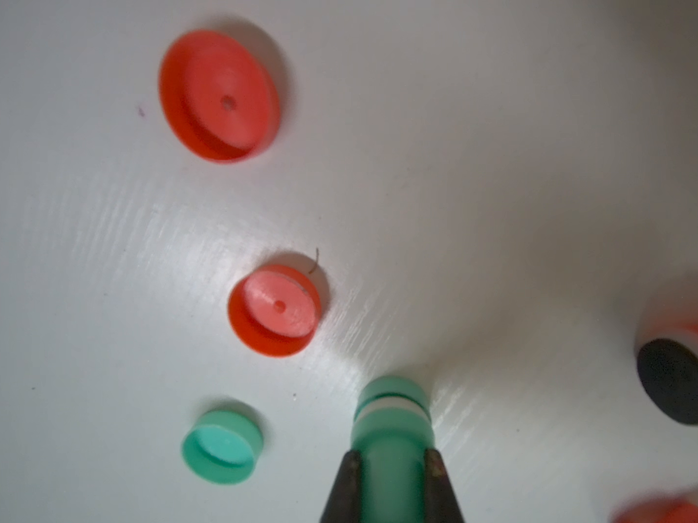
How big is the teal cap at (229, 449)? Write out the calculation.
Actual size ≈ 2.6 cm
Opposite edges: (189, 432), (256, 461)
Size in pixels = √((256 - 189)² + (461 - 432)²) = 73 px
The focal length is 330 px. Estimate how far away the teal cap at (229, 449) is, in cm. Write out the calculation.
Distance = focal length · actual size / size in pixels = 330 · 2.6 / 73 = 11.8 cm
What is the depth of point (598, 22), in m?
0.078
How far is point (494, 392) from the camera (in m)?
0.114
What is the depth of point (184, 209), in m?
0.092
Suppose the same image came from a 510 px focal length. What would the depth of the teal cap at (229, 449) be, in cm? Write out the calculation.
Distance = focal length · actual size / size in pixels = 510 · 2.6 / 73 = 18.2 cm
